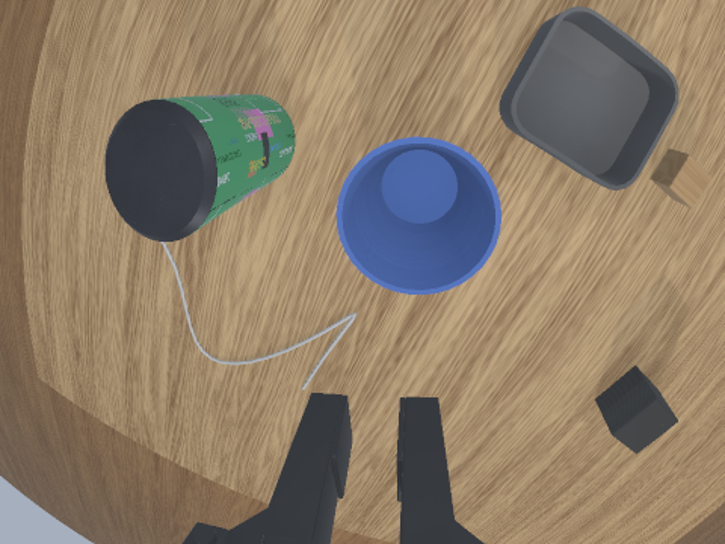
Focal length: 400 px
Depth comparison of the can at pixel (194,159) and the cup at pixel (419,215): the farther is the cup.
Depth comparison of the spot at pixel (426,257) and the spot at pixel (79,183): the farther is the spot at pixel (79,183).
Depth comparison of the spot at pixel (286,325) and the block at pixel (680,177): the farther is the spot at pixel (286,325).
Depth comparison of the spot at pixel (396,309) and the tray at pixel (591,97): the farther is the spot at pixel (396,309).
From the look of it, the spot at pixel (535,251) is 27cm from the camera.
